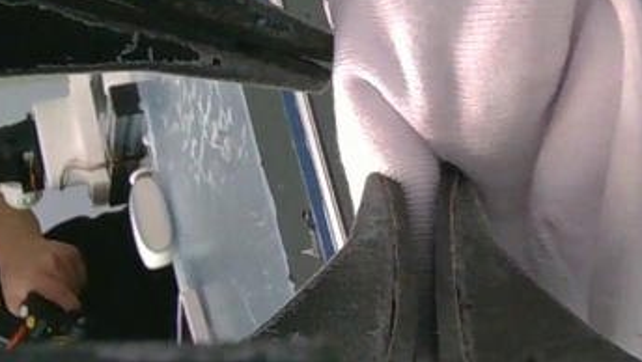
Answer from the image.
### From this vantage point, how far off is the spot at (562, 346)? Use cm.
About 7.6 centimetres.

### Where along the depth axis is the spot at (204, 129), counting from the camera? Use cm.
About 47.3 centimetres.

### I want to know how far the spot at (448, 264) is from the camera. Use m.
About 0.099 metres.

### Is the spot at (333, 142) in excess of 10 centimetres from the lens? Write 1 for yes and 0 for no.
1

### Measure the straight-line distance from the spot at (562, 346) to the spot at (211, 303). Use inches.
About 20.8 inches.

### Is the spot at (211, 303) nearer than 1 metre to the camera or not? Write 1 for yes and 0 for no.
1

